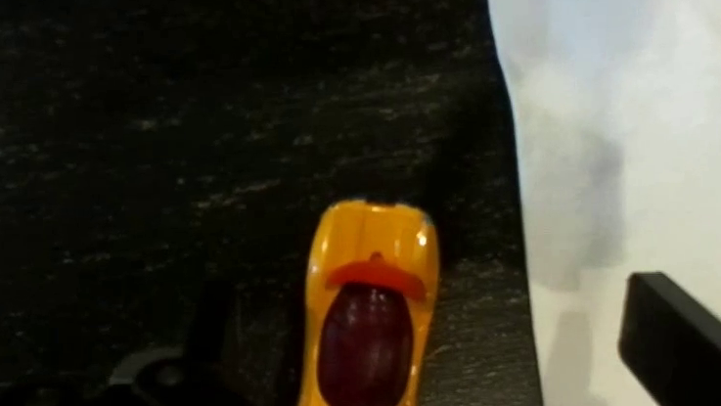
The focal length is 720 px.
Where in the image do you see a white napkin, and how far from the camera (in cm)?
[675,83], 18.8 cm

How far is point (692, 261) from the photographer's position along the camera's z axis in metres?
0.19

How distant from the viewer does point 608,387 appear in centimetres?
19.1

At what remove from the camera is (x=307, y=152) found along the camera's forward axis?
0.18 m

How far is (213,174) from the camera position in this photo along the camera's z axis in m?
0.18

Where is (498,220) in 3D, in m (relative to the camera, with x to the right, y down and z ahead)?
(0.035, 0.005, 0.186)

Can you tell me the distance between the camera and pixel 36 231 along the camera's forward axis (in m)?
0.17

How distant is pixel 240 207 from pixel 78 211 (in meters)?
0.04

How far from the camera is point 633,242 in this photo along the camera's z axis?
189 mm

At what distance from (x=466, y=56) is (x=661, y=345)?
0.08m

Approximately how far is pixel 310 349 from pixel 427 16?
0.09m

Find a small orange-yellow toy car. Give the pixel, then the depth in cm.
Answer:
[426,249], 16.7 cm

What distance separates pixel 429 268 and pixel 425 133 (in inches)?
1.40

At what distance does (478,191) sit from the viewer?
0.606 ft

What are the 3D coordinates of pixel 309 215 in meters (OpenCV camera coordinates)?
(-0.013, 0.003, 0.180)

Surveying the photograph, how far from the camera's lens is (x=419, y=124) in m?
0.18
